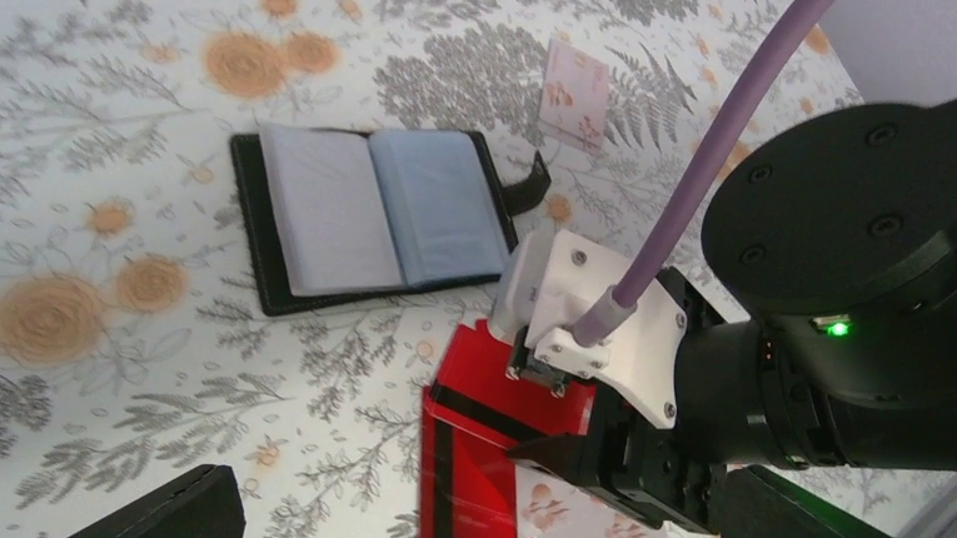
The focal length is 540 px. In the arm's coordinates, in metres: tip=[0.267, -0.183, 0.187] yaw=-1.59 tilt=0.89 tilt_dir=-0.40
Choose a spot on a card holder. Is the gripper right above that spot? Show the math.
Card holder: at (516, 197)
Where the gripper would land: (322, 504)
Offset right in the image ~ 0.105 m
Offset up in the image ~ 0.187 m
Image right, in the arm's axes = (cos(yaw), sin(yaw)) = (cos(-1.59), sin(-1.59)) = (-0.019, -1.000)
Image up, in the arm's axes = (-sin(yaw), cos(yaw)) = (1.000, -0.019)
Move = offset right * image right + offset up * image up = 0.105 * (-0.019, -1.000) + 0.187 * (1.000, -0.019) = (0.185, -0.109) m
New position = tip + move = (0.267, -0.183) + (0.185, -0.109) = (0.452, -0.292) m
Distance to move = sqrt(0.185**2 + (-0.109)**2) = 0.215 m
Lined up (within 0.02 m)? 0.215 >= 0.02, so no
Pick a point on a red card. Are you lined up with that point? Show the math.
Red card: at (508, 412)
Where the gripper would land: (322, 504)
Offset right in the image ~ 0.095 m
Offset up in the image ~ 0.048 m
Image right, in the arm's axes = (cos(yaw), sin(yaw)) = (cos(-1.59), sin(-1.59)) = (-0.019, -1.000)
Image up, in the arm's axes = (-sin(yaw), cos(yaw)) = (1.000, -0.019)
Move = offset right * image right + offset up * image up = 0.095 * (-0.019, -1.000) + 0.048 * (1.000, -0.019) = (0.046, -0.096) m
New position = tip + move = (0.267, -0.183) + (0.046, -0.096) = (0.313, -0.279) m
Distance to move = sqrt(0.046**2 + (-0.096)**2) = 0.106 m
Lined up (within 0.02 m)? 0.106 >= 0.02, so no
